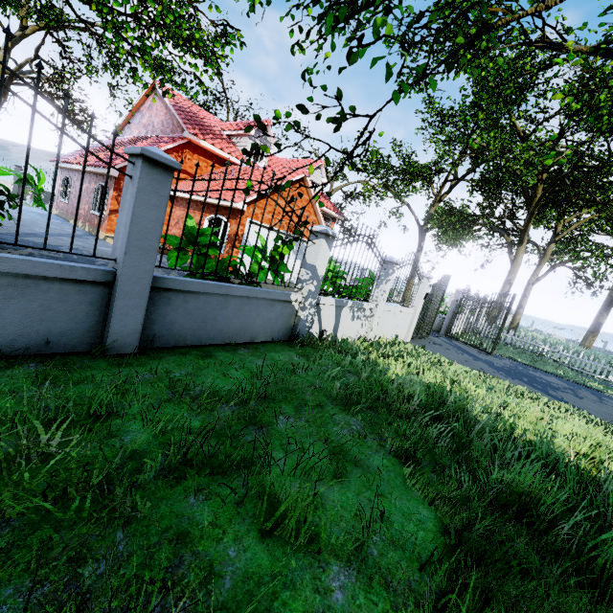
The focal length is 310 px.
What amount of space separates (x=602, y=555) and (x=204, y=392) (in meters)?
3.40

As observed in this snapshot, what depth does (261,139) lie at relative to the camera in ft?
65.1

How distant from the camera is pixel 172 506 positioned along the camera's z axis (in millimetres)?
1866

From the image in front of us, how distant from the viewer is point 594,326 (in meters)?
34.9

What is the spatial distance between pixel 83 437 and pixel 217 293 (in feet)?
8.59

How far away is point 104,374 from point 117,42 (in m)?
8.02

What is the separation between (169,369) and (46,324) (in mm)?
1241

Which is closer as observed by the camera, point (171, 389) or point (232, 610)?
point (232, 610)

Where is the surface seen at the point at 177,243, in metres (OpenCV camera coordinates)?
(-2.40, -1.17, 5.72)

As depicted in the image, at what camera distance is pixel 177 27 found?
23.5ft

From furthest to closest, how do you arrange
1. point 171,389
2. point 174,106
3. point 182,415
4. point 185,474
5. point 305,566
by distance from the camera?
point 174,106
point 171,389
point 182,415
point 185,474
point 305,566

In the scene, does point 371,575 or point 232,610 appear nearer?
point 232,610

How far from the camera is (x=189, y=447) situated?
2.21 metres

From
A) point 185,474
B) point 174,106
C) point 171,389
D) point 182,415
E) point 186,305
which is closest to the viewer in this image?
point 185,474

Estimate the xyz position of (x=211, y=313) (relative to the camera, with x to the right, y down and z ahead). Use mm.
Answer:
(-1402, 106, 4508)

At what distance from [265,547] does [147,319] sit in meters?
2.95

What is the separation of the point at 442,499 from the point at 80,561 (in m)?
2.58

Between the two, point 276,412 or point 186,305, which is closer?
point 276,412

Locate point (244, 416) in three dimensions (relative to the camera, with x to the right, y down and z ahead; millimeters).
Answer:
(-612, 1086, 3035)

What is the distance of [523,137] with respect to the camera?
63.8ft

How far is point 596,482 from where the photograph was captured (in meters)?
3.49

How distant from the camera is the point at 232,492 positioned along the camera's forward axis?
2.09 metres

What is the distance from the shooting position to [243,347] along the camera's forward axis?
4.96 m
